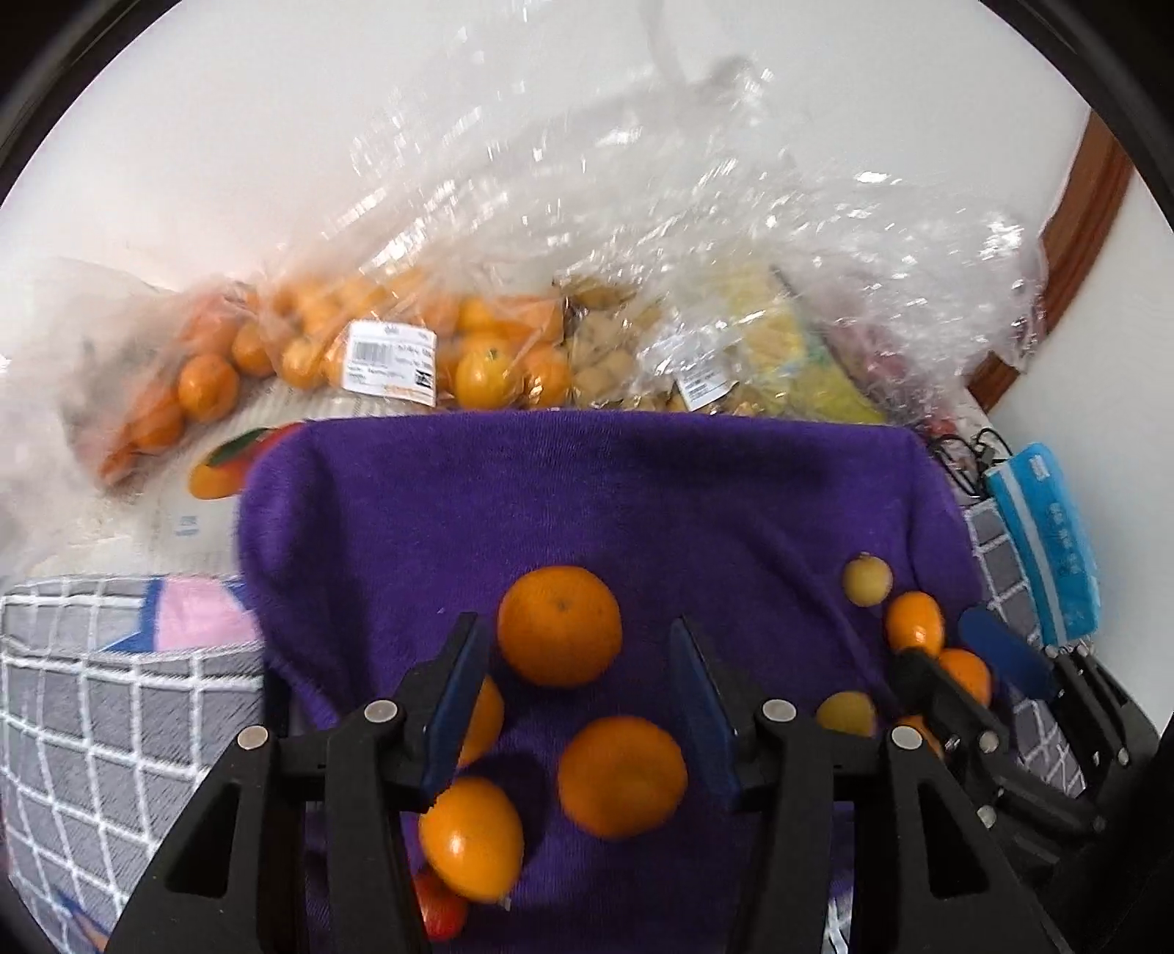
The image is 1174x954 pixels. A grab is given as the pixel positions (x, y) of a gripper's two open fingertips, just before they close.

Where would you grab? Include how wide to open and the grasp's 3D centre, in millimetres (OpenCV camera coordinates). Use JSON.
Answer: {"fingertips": [[472, 607], [641, 666]], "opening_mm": 65, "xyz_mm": [-8, 46, 158]}

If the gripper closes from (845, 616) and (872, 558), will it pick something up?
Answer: Yes

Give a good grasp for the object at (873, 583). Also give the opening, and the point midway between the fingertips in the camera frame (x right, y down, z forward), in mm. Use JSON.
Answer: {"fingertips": [[847, 641], [871, 539]], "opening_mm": 65, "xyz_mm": [140, 38, 191]}

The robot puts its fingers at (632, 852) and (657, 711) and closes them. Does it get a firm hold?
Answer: Yes

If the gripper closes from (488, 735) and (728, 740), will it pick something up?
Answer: No

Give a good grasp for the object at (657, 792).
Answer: [[592, 862], [632, 691]]

